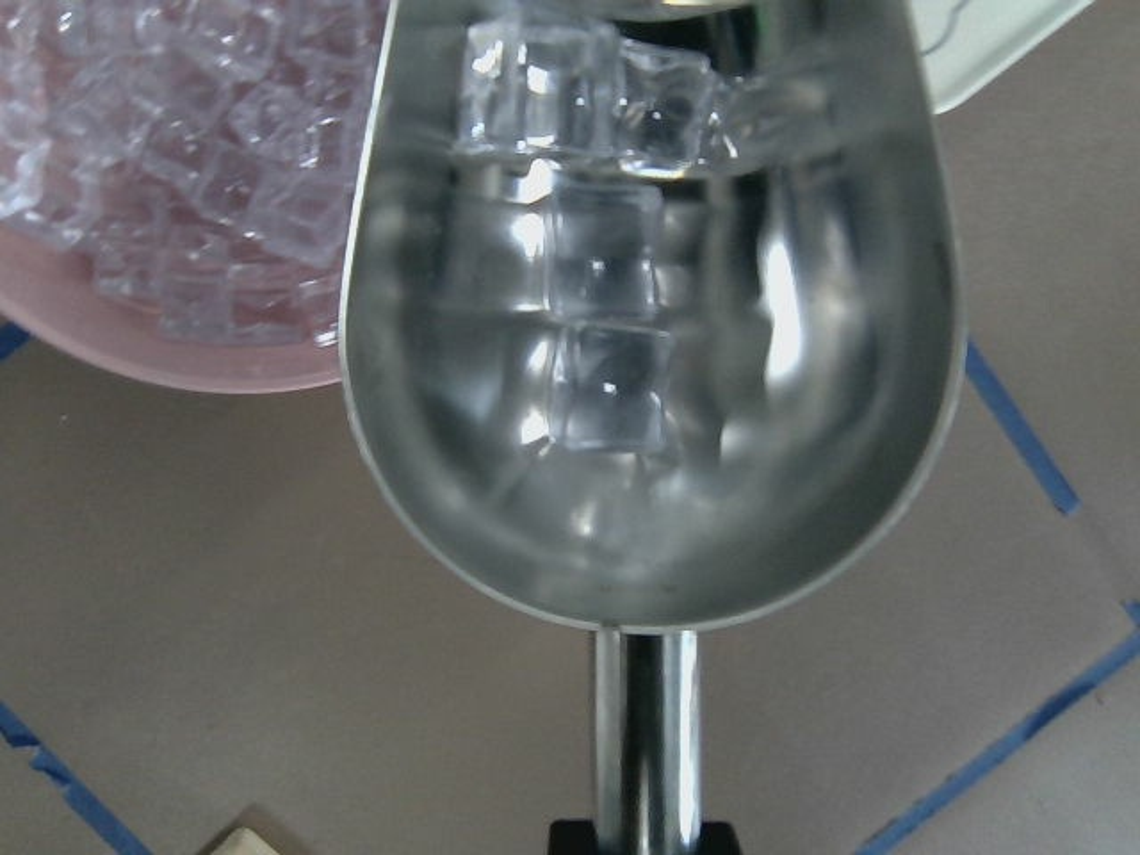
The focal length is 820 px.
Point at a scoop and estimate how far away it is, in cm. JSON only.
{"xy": [651, 312], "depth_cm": 13.9}
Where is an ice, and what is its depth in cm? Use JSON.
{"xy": [611, 369], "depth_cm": 13.8}
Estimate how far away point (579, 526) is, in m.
0.135
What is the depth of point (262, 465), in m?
0.323
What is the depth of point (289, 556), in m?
0.328
